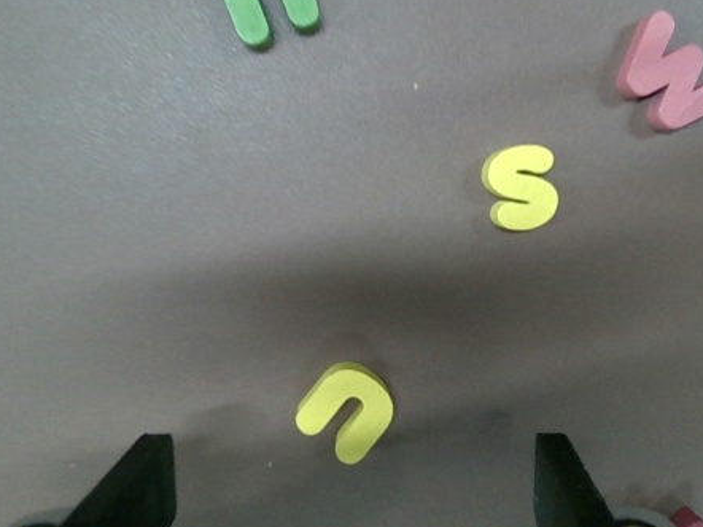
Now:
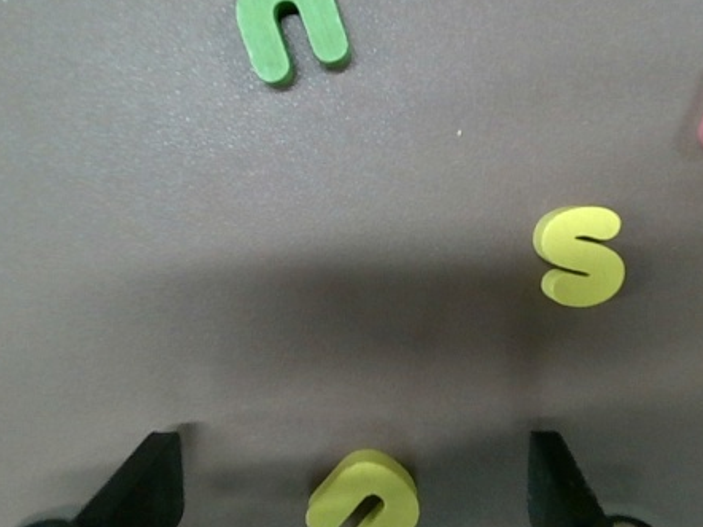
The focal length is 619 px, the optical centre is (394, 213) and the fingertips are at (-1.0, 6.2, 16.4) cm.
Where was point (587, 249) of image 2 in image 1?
[527, 181]
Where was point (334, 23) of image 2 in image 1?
out of view
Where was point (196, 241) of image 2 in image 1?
[190, 186]
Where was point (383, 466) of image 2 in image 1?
[361, 372]
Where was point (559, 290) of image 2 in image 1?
[504, 217]
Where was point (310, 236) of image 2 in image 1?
[291, 179]
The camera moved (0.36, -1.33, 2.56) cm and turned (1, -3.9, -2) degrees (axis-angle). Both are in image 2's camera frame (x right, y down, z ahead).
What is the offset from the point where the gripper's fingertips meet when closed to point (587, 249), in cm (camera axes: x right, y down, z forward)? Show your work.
Same point in image 1: (527, 181)
Lens distortion: small
Without the rotation = (527, 181) rotated by (-1, 3.9, 2) degrees = (573, 197)
Parallax in y = 197 - 249 = -52 px
Pixels from centre = 197 - 213 = -16 px
Depth = (focal length × move down - pixels from centre × move ahead) / parallax = (619 × (-1.33) - (-16) × 2.56) / (-52) = (-823.27 - (-40.96)) / (-52) = -782.31 / (-52) = 15.0 cm
Right of the camera = (x - centre x) × depth / focal length = (587 - 394) × 15.0 / 619 = 4.7 cm
Down from the camera = (y - centre y) × depth / focal length = (249 - 213) × 15.0 / 619 = 0.9 cm
From the fingertips = (right, down, depth) - fingertips = (4.7, 0.9, 15.0) - (-1.0, 6.2, 16.4) = (5.7, -5.3, -1.4) cm
Between the fingers? no
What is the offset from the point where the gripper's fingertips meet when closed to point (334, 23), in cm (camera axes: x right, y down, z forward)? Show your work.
Same point in image 1: out of view, so can't triangulate
Estimated depth ≈ 14.5 cm
Right of the camera = (x - centre x) × depth / focal length = (334 - 394) × 14.5 / 619 = -1.4 cm
Down from the camera = (y - centre y) × depth / focal length = (23 - 213) × 14.5 / 619 = -4.5 cm
From the fingertips = (right, down, depth) - fingertips = (-1.4, -4.5, 14.5) - (-1.0, 6.2, 16.4) = (-0.4, -10.7, -1.9) cm
Between the fingers? no
